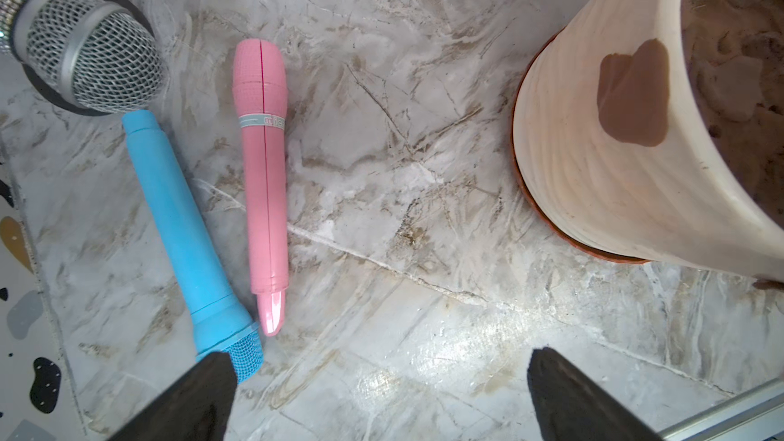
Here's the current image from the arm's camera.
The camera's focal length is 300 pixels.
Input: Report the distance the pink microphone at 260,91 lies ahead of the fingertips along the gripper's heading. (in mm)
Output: Approx. 198 mm.
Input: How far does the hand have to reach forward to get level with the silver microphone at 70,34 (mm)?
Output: The silver microphone at 70,34 is 86 mm ahead.
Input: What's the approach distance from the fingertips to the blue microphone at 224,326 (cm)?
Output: About 11.0 cm.
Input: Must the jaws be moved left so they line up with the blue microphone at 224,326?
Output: yes
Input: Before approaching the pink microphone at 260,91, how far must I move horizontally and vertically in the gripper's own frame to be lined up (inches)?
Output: Move 4.0 in left and 1.8 in up.
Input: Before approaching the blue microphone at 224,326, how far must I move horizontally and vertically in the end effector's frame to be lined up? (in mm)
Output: You'd move 127 mm left and 111 mm down.
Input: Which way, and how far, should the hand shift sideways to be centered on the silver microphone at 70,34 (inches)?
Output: 5.4 in left, more or less.
